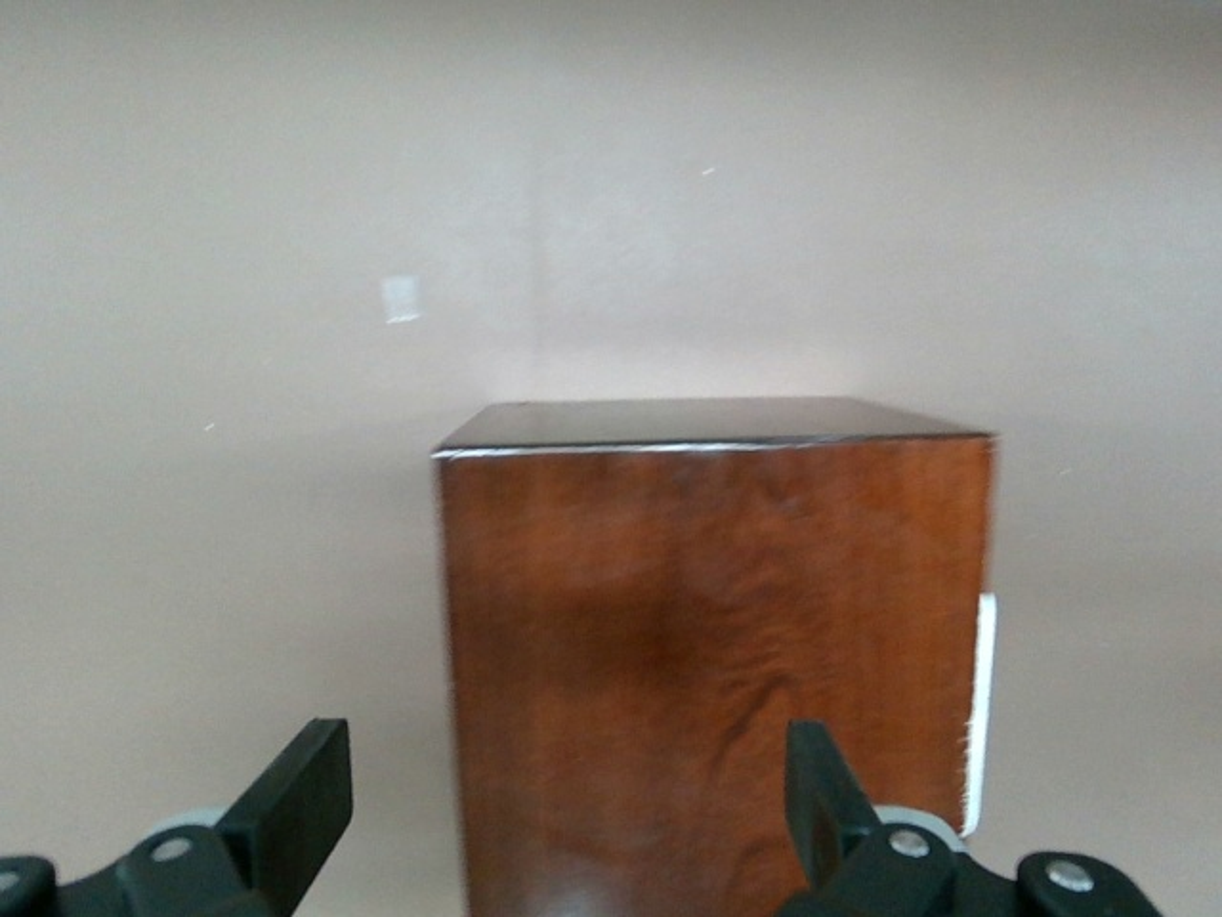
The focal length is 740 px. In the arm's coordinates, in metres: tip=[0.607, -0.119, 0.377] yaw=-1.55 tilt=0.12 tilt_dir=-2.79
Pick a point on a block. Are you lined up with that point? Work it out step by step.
Block: at (680, 577)
Going straight down, the gripper lands at: (578, 527)
Gap right in the picture ≈ 0.046 m
Gap up in the picture ≈ -0.026 m
Picture right, in the arm's axes = (cos(yaw), sin(yaw)) = (cos(-1.55), sin(-1.55)) = (0.021, -1.000)
Picture up, in the arm's axes = (-sin(yaw), cos(yaw)) = (1.000, 0.021)
Move = gap right × picture right + gap up × picture up = 0.046 × (0.021, -1.000) + (-0.026) × (1.000, 0.021) = (-0.025, -0.047) m
Goal = tip + move = (0.607, -0.119) + (-0.025, -0.047) = (0.582, -0.166) m
Length of the move = √((-0.025)² + (-0.047)²) = 0.053 m
Lined up (within 0.02 m)? 0.053 ≥ 0.02, so no
